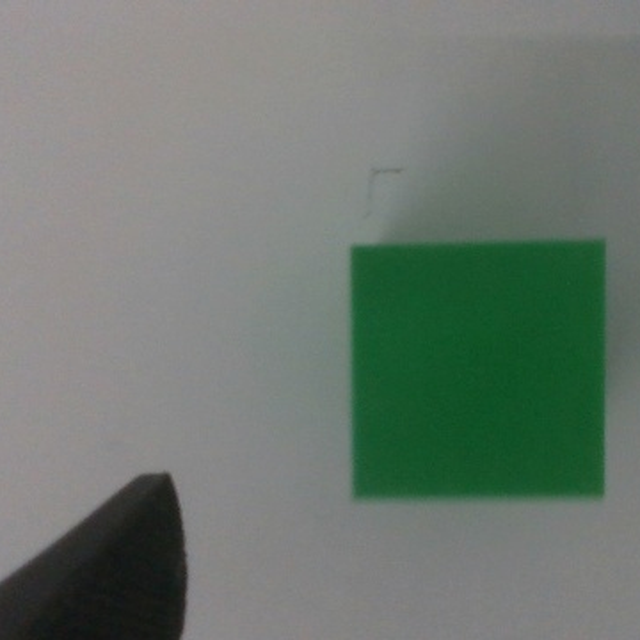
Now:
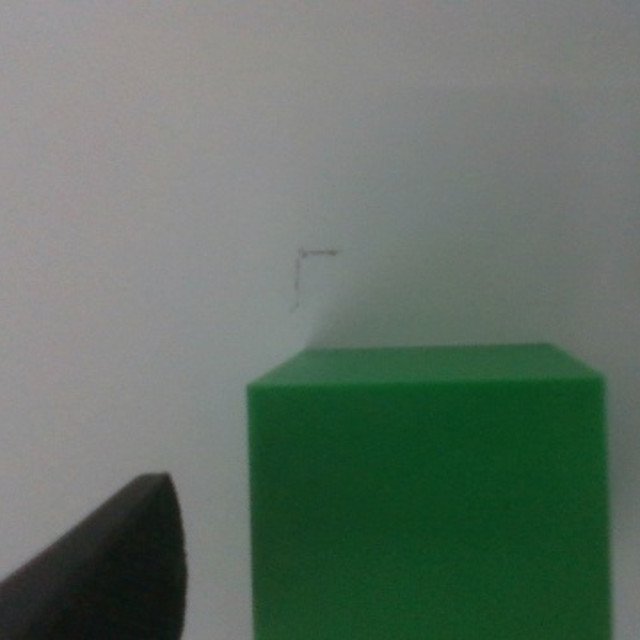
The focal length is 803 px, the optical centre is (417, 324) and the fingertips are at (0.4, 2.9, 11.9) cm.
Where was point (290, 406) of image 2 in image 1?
[383, 262]
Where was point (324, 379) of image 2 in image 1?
[406, 244]
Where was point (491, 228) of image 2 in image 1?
[523, 153]
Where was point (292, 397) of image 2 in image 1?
[385, 256]
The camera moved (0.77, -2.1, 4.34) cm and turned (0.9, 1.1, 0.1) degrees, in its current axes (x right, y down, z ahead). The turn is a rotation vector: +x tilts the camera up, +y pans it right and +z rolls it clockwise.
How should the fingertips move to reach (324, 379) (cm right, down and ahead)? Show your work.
Match in image 1: (406, 244)
Lens distortion: small
Corrected for the turn = (406, 244) rotated by (-0.9, -1.1, -0.1) degrees = (390, 257)
Shift in y = 257 - 379 = -122 px
Pixels from centre = 257 - 324 = -67 px
Depth = (focal length * move down - pixels from centre * move ahead) / shift = (803 * (-2.1) - (-67) * 4.34) / (-122) = (-1686.3 - (-290.78)) / (-122) = -1395.52 / (-122) = 11.4 cm
Right of the camera = (x - centre x) * depth / focal length = (324 - 417) * 11.4 / 803 = -1.3 cm
Down from the camera = (y - centre y) * depth / focal length = (379 - 324) * 11.4 / 803 = 0.8 cm
Offset = (right, down, depth) - fingertips = (-1.3, 0.8, 11.4) - (0.4, 2.9, 11.9) = (-1.7, -2.1, -0.5) cm
If I closed now, would that point be between the fingertips? no
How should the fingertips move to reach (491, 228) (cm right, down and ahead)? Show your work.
Match in image 1: (523, 153)
Lens distortion: small
Corrected for the turn = (523, 153) rotated by (-0.9, -1.1, -0.1) degrees = (507, 166)
Shift in y = 166 - 228 = -62 px
Pixels from centre = 166 - 324 = -158 px
Depth = (focal length * move down - pixels from centre * move ahead) / shift = (803 * (-2.1) - (-158) * 4.34) / (-62) = (-1686.3 - (-685.72)) / (-62) = -1000.58 / (-62) = 16.1 cm
Right of the camera = (x - centre x) * depth / focal length = (491 - 417) * 16.1 / 803 = 1.5 cm
Down from the camera = (y - centre y) * depth / focal length = (228 - 324) * 16.1 / 803 = -1.9 cm
Offset = (right, down, depth) - fingertips = (1.5, -1.9, 16.1) - (0.4, 2.9, 11.9) = (1.1, -4.8, 4.2) cm
If I closed now, would that point be between the fingertips? no
